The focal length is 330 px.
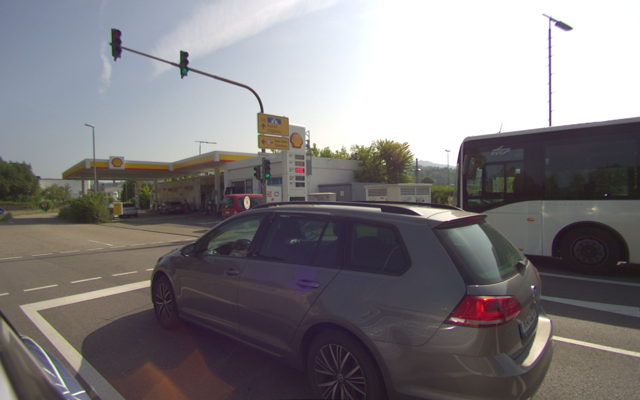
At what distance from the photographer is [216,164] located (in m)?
31.4

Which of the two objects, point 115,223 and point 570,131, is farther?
point 115,223

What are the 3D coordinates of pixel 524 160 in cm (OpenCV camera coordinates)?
(466, -83, 739)

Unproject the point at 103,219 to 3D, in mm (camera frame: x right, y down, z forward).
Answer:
(-16678, 1611, 26261)

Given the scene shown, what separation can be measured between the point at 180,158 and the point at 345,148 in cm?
1628

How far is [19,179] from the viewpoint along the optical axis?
76.5m

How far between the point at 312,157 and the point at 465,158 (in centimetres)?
1561

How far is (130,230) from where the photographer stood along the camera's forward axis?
18.4 m

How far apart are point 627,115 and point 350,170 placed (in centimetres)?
1990

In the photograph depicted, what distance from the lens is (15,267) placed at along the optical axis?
7559 millimetres

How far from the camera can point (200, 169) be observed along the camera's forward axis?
3686cm

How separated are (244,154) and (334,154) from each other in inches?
308

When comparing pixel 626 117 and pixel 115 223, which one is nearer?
pixel 626 117

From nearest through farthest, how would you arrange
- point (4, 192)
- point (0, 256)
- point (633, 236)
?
point (633, 236) → point (0, 256) → point (4, 192)

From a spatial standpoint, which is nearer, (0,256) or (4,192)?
(0,256)

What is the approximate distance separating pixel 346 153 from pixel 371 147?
132 inches

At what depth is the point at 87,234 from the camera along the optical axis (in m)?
15.9

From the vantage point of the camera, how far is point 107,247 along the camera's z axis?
36.4 ft

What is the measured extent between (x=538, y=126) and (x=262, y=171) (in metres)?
19.1

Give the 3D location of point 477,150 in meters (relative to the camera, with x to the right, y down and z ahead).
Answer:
(3.79, -1.11, 7.77)

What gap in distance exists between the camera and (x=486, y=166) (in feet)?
25.5

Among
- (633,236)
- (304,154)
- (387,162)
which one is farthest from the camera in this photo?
(387,162)

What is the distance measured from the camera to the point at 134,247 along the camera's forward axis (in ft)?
36.4
